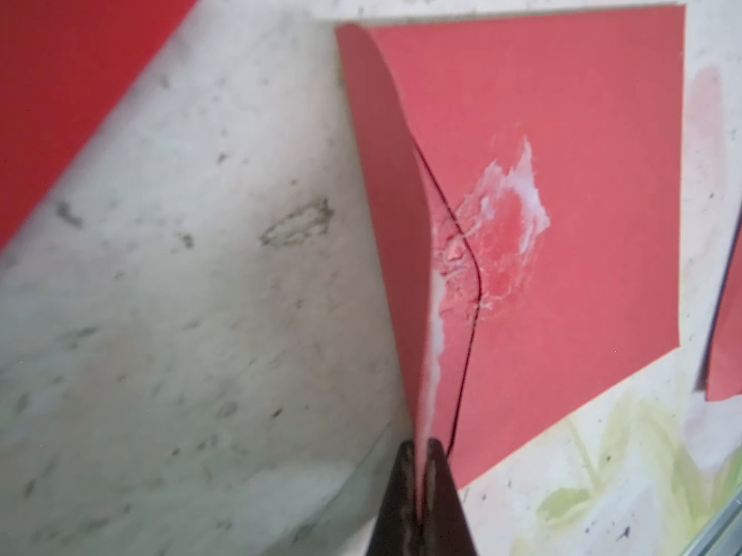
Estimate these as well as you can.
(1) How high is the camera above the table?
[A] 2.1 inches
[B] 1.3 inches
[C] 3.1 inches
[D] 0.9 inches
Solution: [C]
